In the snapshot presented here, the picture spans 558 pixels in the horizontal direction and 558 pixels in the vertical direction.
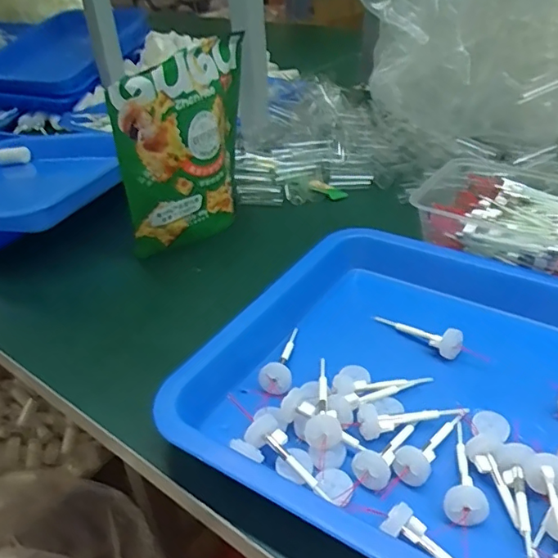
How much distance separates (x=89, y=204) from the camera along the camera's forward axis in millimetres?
527

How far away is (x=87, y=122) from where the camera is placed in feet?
2.62

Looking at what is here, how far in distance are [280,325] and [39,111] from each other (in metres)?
0.65

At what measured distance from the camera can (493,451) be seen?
289mm

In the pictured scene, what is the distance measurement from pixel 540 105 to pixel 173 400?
0.52m

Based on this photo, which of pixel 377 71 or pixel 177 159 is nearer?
pixel 177 159

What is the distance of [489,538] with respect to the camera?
10.21 inches

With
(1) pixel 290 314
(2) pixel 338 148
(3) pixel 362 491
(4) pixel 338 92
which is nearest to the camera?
(3) pixel 362 491

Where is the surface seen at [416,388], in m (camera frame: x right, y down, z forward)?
(0.090, 0.072, 0.348)

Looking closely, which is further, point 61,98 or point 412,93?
point 61,98

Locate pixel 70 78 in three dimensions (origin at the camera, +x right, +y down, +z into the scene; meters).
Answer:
(-0.323, -0.312, 0.820)

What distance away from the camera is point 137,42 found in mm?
941

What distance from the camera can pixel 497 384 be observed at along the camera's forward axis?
358mm

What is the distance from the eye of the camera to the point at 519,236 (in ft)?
1.38

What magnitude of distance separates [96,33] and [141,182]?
514 mm

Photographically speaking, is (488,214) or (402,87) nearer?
(488,214)

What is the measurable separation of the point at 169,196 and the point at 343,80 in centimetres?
62.6

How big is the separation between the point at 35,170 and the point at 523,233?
0.60 meters

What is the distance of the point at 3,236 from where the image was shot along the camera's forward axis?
1.707ft

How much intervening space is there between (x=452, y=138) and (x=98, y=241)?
418mm

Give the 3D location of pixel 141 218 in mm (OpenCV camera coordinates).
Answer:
(-123, -54, 473)

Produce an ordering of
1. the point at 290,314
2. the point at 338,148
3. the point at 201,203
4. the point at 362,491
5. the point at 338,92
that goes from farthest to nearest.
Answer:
the point at 338,92, the point at 338,148, the point at 201,203, the point at 290,314, the point at 362,491

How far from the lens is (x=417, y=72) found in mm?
651
